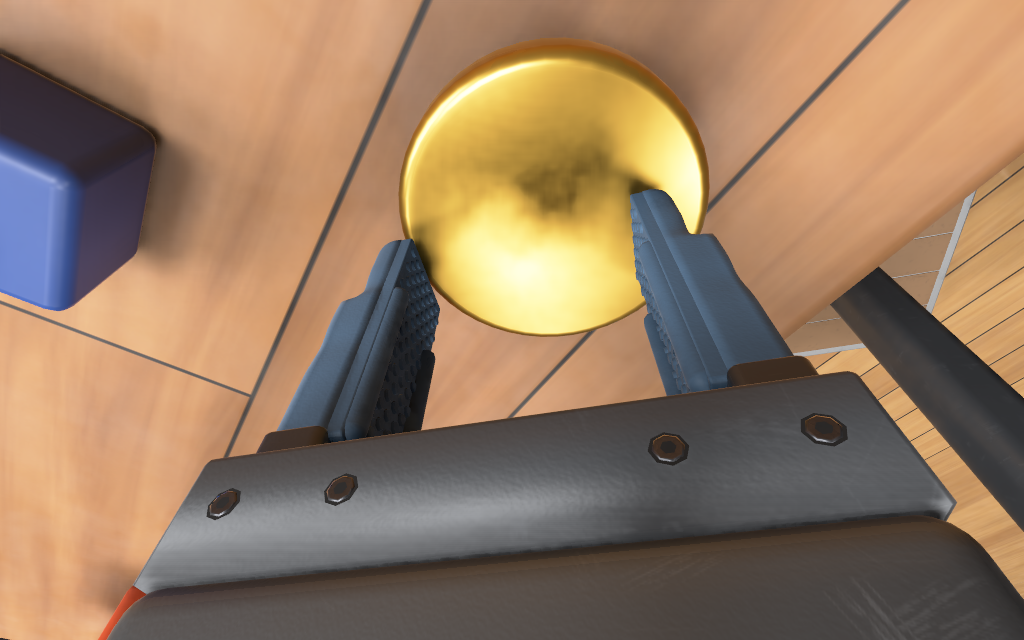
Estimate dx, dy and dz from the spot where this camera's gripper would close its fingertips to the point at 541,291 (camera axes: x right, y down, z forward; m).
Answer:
(0.005, 0.010, 0.008)

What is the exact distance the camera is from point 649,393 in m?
0.25

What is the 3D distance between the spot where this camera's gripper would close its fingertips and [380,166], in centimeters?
6.9

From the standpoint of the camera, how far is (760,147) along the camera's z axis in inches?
6.78

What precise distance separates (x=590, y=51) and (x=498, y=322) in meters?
0.09

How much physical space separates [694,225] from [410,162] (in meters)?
0.08

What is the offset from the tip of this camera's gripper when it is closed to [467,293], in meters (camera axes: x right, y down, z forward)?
(-0.019, 0.011, 0.009)

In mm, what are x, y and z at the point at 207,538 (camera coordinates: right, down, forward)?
(-40, 29, 65)

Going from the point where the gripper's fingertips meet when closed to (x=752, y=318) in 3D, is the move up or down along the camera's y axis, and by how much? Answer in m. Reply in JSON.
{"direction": "down", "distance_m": 0.020}

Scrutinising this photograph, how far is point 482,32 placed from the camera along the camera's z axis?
0.15 metres

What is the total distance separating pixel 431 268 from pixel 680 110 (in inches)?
3.30

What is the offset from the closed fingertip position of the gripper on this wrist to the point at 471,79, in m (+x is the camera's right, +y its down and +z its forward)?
(-0.015, -0.040, -0.030)

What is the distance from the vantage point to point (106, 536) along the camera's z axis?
0.34 meters

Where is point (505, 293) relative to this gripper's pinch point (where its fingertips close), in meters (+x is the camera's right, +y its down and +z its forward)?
(-0.007, 0.011, 0.009)

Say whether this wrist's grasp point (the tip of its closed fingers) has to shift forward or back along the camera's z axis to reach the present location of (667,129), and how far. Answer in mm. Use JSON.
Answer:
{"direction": "back", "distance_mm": 24}

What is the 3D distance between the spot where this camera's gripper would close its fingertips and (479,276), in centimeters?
1.7

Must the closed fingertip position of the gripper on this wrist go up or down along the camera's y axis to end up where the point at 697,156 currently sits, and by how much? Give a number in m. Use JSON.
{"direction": "up", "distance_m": 0.024}

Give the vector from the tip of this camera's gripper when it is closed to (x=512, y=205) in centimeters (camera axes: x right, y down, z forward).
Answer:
(-0.5, -1.3, -1.0)

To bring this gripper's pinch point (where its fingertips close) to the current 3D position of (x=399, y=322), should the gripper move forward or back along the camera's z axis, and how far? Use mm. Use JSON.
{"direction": "back", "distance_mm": 33}

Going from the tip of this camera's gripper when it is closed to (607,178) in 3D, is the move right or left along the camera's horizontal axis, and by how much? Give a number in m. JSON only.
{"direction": "right", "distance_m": 0.022}
